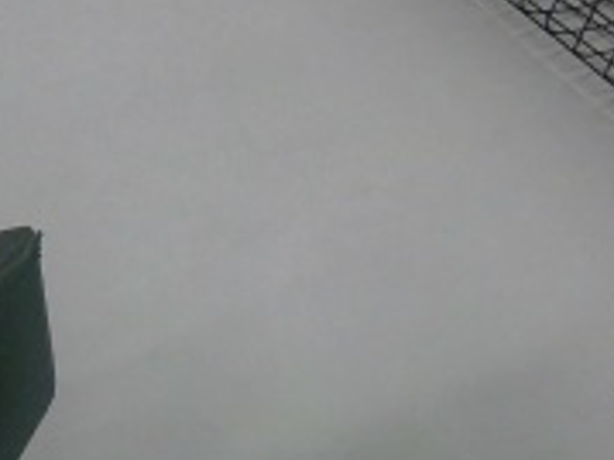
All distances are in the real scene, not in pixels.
How distant is point (437, 183) from point (355, 142)?
Answer: 2.6 centimeters.
How distant is point (365, 279) from point (416, 42)?
Answer: 10.2 centimeters.
How distant is point (564, 255) from point (571, 300)?
Answer: 1.4 centimeters.
Estimate depth: point (204, 166).
Answer: 19.8 centimeters.
